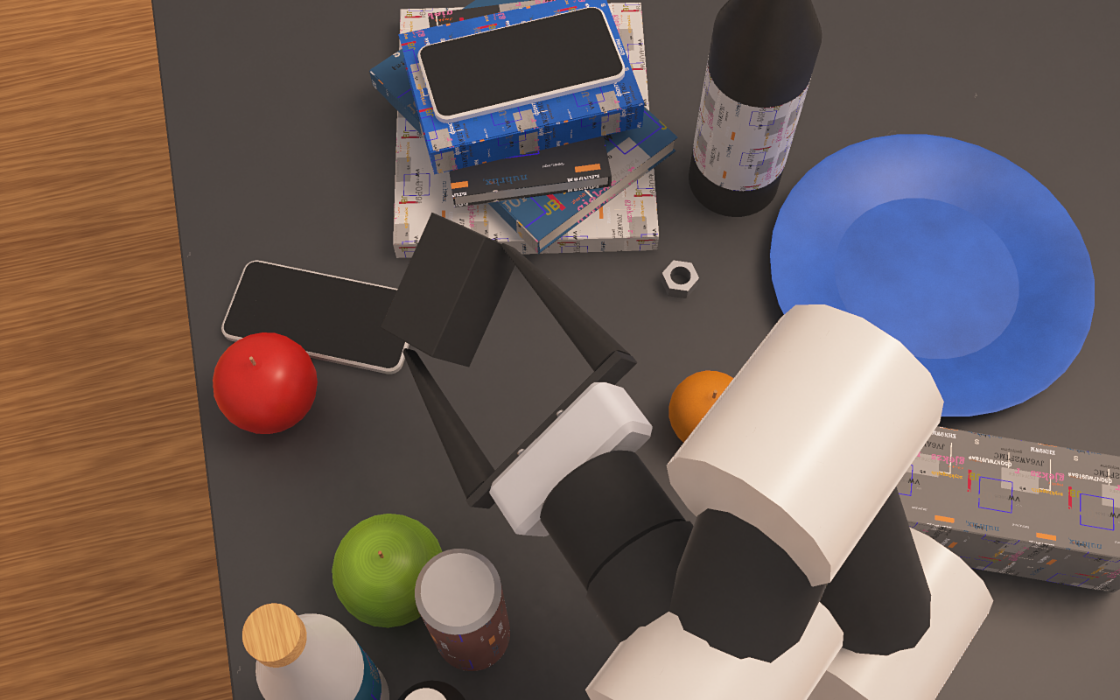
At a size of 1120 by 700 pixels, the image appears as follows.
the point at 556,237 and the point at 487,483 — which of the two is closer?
the point at 487,483

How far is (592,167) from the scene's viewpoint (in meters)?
0.937

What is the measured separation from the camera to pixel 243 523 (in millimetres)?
877

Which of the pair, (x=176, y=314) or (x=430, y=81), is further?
(x=176, y=314)

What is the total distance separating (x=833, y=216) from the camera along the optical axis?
976 millimetres

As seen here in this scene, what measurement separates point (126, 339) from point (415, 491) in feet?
2.964

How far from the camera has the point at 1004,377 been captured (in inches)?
35.83

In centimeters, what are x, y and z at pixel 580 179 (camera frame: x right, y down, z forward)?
(1.6, -13.4, 93.3)

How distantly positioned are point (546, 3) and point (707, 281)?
0.262 m

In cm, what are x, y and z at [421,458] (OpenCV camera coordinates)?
(-10.5, 8.2, 89.8)

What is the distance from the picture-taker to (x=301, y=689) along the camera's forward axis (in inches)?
26.13

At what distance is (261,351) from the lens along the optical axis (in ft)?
2.824

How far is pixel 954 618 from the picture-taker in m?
0.687

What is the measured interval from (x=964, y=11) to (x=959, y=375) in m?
0.369

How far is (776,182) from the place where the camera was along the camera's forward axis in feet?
3.164

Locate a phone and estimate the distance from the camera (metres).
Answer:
(317,315), 0.940 metres

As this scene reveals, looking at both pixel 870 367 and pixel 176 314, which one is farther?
pixel 176 314

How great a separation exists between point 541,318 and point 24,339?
1.000 metres
